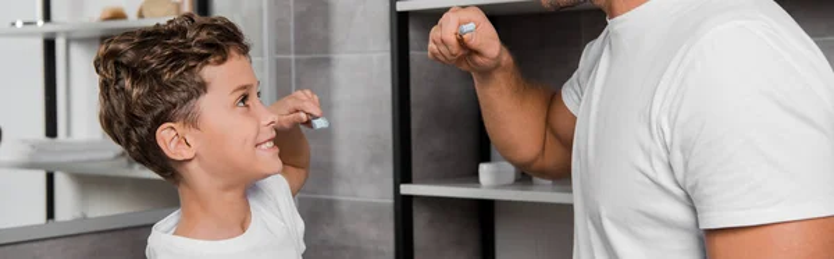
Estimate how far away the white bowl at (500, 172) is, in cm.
219.1
